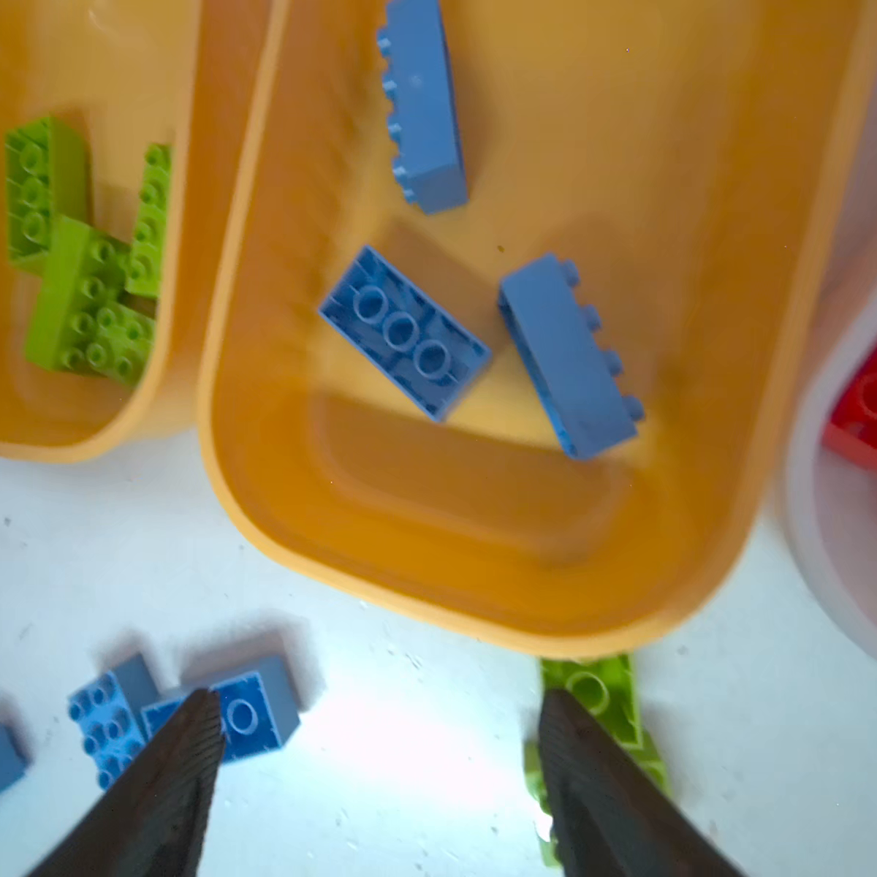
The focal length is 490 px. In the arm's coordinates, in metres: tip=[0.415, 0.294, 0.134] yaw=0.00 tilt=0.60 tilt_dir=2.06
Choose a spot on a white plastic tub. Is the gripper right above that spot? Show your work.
White plastic tub: at (799, 494)
Spot straight below the gripper: (422, 628)
Error right in the picture ≈ 0.093 m
Error up in the picture ≈ 0.038 m
Picture right, in the arm's axes = (cos(yaw), sin(yaw)) = (cos(0.00), sin(0.00)) = (1.000, 0.000)
Picture up, in the arm's axes = (-sin(yaw), cos(yaw)) = (0.000, 1.000)
Move = error right × picture right + error up × picture up = 0.093 × (1.000, 0.000) + 0.038 × (0.000, 1.000) = (0.093, 0.038) m
Goal = tip + move = (0.415, 0.294) + (0.093, 0.038) = (0.508, 0.332) m
Length of the move = √(0.093² + 0.038²) = 0.100 m
Lined up (within 0.02 m)? 0.100 ≥ 0.02, so no
